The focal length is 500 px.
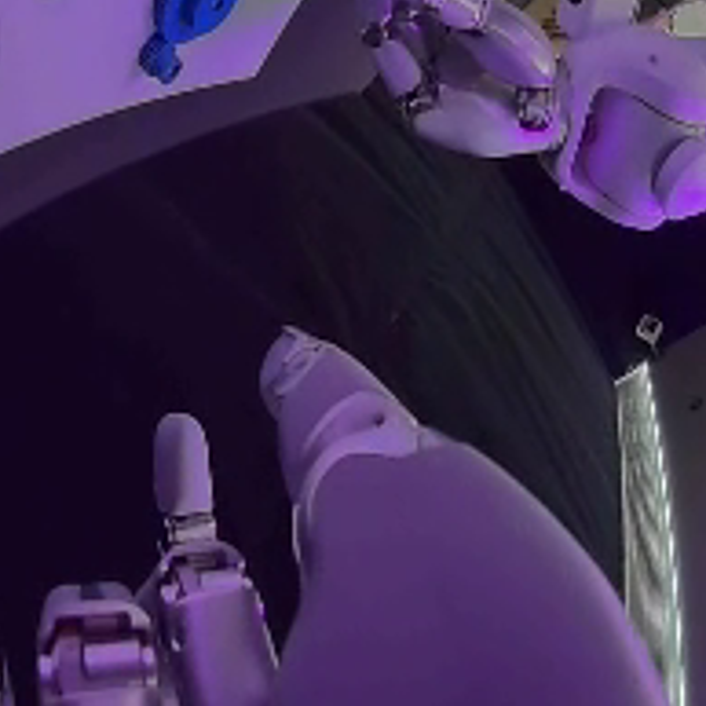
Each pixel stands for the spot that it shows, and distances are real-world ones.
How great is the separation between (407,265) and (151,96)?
927 millimetres

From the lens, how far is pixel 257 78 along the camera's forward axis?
18.75 inches

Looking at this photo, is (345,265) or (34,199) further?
(345,265)

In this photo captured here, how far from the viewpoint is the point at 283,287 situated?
816 millimetres

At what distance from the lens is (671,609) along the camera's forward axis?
1.487 meters

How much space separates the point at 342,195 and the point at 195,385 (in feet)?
2.018

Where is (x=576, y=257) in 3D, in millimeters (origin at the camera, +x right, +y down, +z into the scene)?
(1210, -466, 2624)

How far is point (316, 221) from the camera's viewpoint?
38.60 inches

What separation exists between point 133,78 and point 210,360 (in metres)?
0.374

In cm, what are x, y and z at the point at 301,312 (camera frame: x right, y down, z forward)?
(-8.3, -5.4, 82.5)

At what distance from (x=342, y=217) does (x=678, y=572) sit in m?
1.606

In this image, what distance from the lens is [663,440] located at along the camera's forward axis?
215.9 cm

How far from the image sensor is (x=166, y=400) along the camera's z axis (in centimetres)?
55.2

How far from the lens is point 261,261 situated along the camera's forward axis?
0.798 m

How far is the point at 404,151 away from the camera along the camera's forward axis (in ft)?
4.996

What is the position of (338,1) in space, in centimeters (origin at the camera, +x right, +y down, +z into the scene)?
(-1.0, -28.7, 47.5)

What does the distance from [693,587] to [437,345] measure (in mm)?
1276

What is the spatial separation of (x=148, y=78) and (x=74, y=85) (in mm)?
68

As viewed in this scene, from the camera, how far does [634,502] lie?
198.9cm
